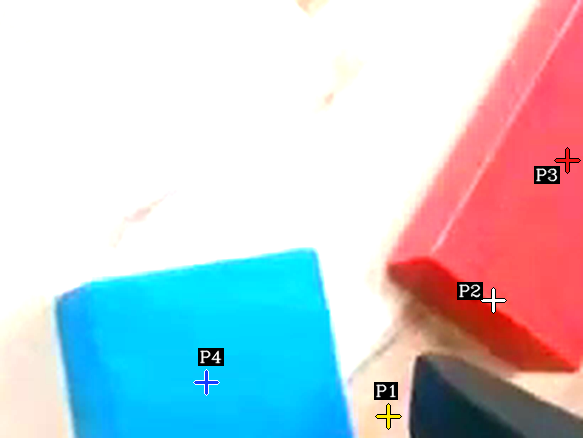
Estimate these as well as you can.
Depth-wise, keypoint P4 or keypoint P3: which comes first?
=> Comparing keypoint P4 and keypoint P3, the smaller distance from the camera belongs to keypoint P4.
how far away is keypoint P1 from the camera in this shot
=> The camera's distance to keypoint P1 comes out to 5.8 in.
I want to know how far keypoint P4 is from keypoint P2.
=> Between keypoint P4 and keypoint P2, the distance is 2.0 in.
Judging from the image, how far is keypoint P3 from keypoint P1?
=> A straight line from keypoint P3 to keypoint P1 would be 1.9 in long.
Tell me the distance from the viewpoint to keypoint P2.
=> From the lens, keypoint P2 is about 5.5 in away.
